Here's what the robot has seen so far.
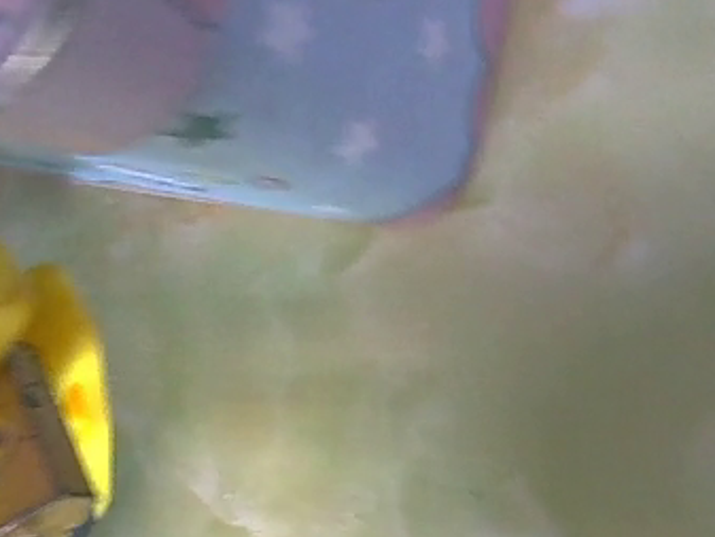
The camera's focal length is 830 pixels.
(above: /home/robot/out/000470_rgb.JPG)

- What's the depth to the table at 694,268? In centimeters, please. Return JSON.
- {"result_cm": 10.7}
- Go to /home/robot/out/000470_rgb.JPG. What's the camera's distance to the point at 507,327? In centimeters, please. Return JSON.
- {"result_cm": 11.9}
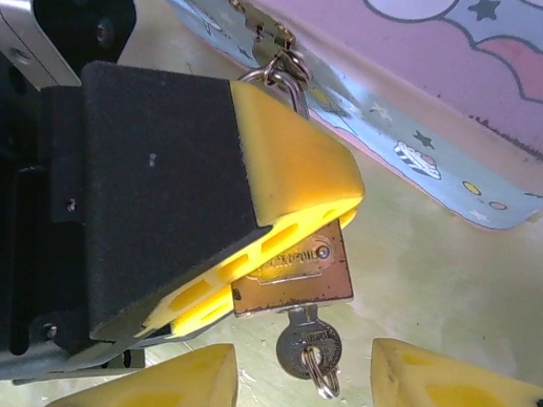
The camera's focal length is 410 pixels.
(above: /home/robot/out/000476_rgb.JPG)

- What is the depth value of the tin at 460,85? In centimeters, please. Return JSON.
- {"result_cm": 7.9}
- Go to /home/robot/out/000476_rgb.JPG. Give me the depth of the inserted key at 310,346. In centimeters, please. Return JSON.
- {"result_cm": 9.9}
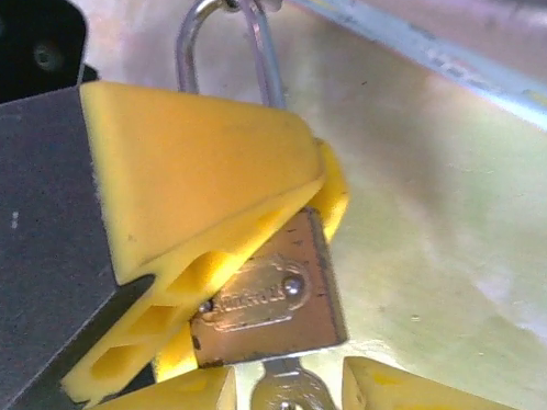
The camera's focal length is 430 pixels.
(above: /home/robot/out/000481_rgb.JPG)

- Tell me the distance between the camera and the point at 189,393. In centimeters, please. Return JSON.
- {"result_cm": 7.5}
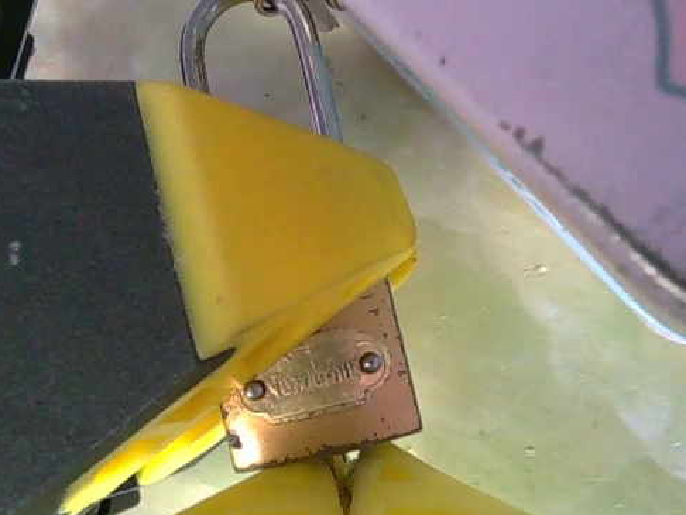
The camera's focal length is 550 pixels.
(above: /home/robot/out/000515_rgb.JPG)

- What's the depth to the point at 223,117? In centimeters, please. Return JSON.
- {"result_cm": 6.9}
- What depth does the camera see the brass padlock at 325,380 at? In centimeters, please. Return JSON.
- {"result_cm": 8.0}
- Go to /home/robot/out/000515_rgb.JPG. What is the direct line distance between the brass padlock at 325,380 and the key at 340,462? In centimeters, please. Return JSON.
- {"result_cm": 1.4}
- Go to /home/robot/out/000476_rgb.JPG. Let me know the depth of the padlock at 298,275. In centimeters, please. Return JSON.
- {"result_cm": 10.0}
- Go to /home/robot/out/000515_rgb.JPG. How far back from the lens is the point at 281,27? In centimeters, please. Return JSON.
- {"result_cm": 14.7}
